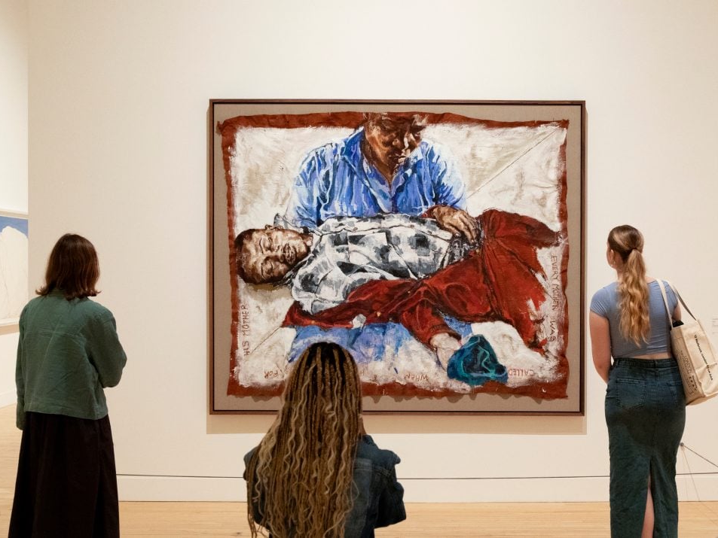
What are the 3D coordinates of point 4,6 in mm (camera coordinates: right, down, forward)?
(-4295, -3184, 7990)

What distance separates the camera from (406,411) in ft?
14.1

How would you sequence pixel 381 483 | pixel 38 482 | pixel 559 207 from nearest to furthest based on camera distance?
pixel 381 483 < pixel 38 482 < pixel 559 207

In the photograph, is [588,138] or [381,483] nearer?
[381,483]

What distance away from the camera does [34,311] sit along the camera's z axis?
290 cm

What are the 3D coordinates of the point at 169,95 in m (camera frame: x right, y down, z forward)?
(-1.25, -1.15, 4.34)

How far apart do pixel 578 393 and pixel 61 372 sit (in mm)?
3091

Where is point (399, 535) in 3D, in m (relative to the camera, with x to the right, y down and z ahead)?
(0.23, 1.53, 3.74)

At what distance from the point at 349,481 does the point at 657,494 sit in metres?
1.83

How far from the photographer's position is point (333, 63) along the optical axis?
4.32m

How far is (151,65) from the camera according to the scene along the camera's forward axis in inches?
171

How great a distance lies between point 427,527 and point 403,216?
6.30 feet

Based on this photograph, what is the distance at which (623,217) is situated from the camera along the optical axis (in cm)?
431

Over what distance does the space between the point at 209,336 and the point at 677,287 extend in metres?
3.13

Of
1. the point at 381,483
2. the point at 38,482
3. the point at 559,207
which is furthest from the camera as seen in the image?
the point at 559,207

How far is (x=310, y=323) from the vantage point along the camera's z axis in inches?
168

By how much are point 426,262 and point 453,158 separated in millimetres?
705

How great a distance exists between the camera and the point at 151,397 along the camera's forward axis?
14.3ft

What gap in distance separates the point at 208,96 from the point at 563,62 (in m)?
2.36

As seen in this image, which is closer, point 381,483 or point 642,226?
point 381,483

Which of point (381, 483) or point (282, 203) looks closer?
point (381, 483)

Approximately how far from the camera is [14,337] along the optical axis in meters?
8.49

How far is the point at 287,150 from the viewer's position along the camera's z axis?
429 centimetres
